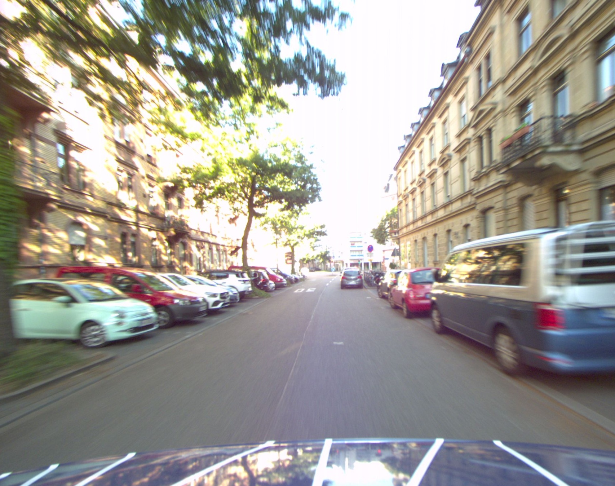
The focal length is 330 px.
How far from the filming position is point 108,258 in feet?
60.5

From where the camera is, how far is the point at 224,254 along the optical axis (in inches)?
1516

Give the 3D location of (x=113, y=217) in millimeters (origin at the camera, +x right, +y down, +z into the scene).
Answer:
(-10632, -1287, 19148)

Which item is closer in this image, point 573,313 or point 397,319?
point 573,313

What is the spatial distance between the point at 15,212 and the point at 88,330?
2.76 m

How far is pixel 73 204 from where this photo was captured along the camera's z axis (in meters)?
16.4

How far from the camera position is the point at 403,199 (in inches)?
1323

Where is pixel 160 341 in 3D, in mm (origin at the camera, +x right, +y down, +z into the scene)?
(-3746, 2573, 8533)

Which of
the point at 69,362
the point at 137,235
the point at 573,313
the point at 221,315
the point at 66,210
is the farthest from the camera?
the point at 137,235

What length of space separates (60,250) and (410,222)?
26.1m

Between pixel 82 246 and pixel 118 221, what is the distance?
2.85 metres

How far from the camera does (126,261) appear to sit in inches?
799

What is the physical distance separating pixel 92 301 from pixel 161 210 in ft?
59.6

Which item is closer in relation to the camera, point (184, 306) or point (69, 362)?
point (69, 362)

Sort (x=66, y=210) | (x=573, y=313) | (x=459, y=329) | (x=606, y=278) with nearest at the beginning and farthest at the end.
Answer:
(x=573, y=313)
(x=606, y=278)
(x=459, y=329)
(x=66, y=210)

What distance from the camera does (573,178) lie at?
10084mm

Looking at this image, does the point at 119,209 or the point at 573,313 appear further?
the point at 119,209

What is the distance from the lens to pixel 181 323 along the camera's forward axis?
9.51 meters

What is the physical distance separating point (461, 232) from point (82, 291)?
18.3 meters

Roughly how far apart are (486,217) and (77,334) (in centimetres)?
1692

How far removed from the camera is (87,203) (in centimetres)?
1738

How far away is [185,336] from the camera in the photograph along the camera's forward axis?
895 cm

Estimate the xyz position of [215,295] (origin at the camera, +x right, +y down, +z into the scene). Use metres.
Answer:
(-3.32, 1.99, 12.11)
